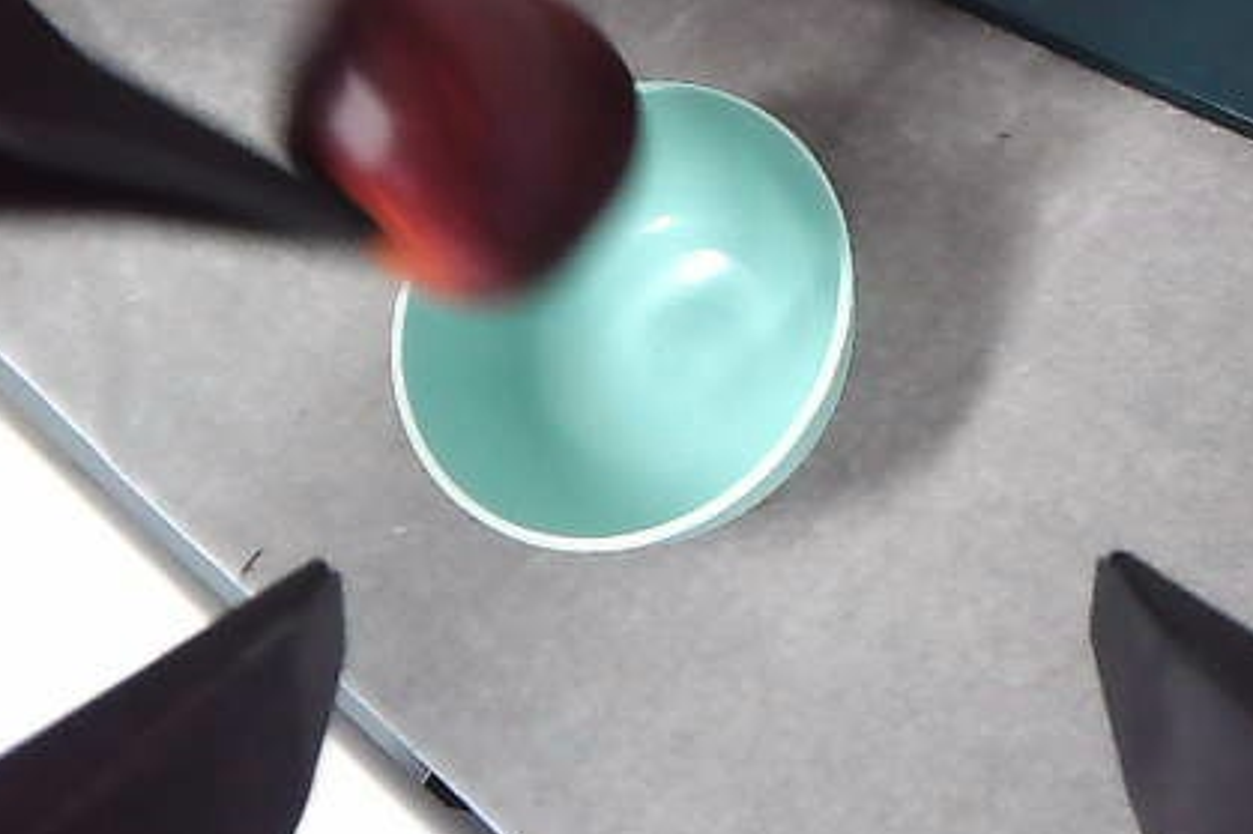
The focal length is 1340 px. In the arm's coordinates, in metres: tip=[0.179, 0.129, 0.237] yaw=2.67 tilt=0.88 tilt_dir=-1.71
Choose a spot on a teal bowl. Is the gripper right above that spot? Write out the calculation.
Teal bowl: pixel (623, 408)
Spot straight below the gripper: (1056, 794)
Offset right in the image ≈ -0.104 m
Offset up in the image ≈ 0.100 m
Image right, in the arm's axes = (cos(yaw), sin(yaw)) = (cos(2.67), sin(2.67)) = (-0.891, 0.454)
Image up, in the arm's axes = (-sin(yaw), cos(yaw)) = (-0.454, -0.891)
Move = offset right · image right + offset up · image up = -0.104 · (-0.891, 0.454) + 0.100 · (-0.454, -0.891) = (0.047, -0.136) m
New position = tip + move = (0.179, 0.129) + (0.047, -0.136) = (0.226, -0.007) m
Distance to move = √(0.047² + (-0.136)²) = 0.144 m
Lined up (within 0.02 m)? 0.144 ≥ 0.02, so no
